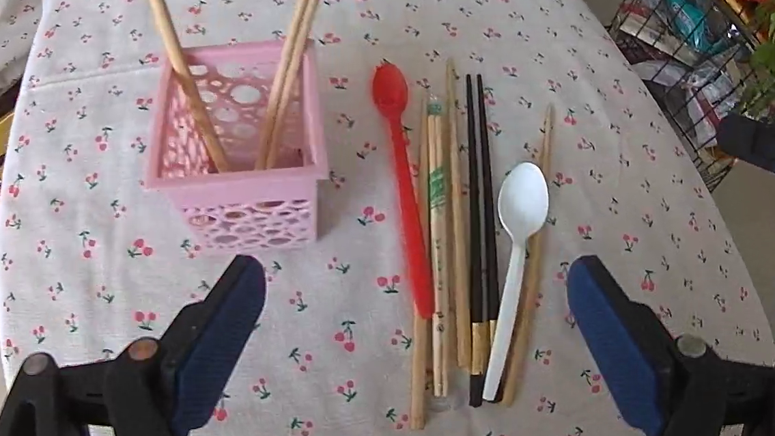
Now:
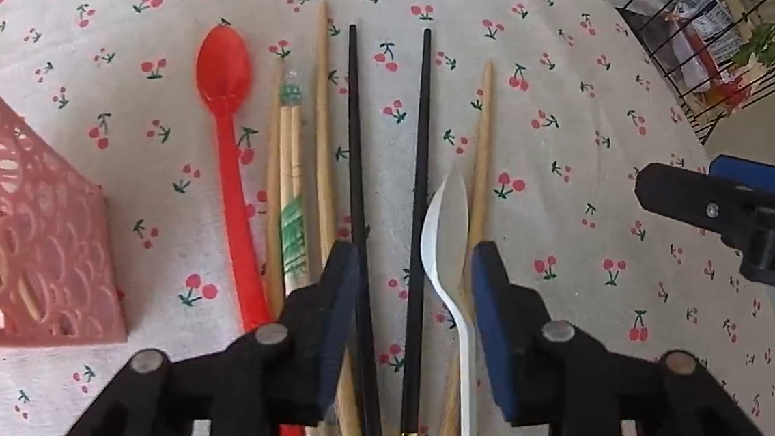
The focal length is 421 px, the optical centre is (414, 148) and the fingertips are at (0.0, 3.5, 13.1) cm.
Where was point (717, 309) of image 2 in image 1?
[708, 285]
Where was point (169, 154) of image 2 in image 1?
[353, 135]
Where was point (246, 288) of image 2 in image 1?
[408, 216]
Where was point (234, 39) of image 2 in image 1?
[398, 74]
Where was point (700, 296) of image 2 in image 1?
[695, 273]
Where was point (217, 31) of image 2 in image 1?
[386, 67]
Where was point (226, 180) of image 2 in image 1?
[396, 154]
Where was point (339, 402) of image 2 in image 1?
[458, 290]
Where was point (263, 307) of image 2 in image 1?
[419, 228]
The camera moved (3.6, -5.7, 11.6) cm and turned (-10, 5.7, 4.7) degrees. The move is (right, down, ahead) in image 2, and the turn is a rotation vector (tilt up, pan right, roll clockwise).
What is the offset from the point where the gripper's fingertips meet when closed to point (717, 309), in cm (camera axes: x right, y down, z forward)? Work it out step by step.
In image 1: (708, 285)
Lens distortion: too large to triangulate
Depth ≈ 20.0 cm
Right of the camera ≈ 19.1 cm
Down from the camera ≈ 10.2 cm
Offset = (right, down, depth) - fingertips = (19.1, 10.2, 20.0) - (0.0, 3.5, 13.1) = (19.1, 6.7, 6.9) cm
Would closing now pinch that exact spot? no
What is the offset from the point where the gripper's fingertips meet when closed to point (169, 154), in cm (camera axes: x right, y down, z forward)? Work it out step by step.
In image 1: (353, 135)
Lens distortion: too large to triangulate
Depth ≈ 16.5 cm
Right of the camera ≈ -10.9 cm
Down from the camera ≈ 0.2 cm
Offset = (right, down, depth) - fingertips = (-10.9, 0.2, 16.5) - (0.0, 3.5, 13.1) = (-10.9, -3.3, 3.4) cm
Would closing now pinch that exact spot? no
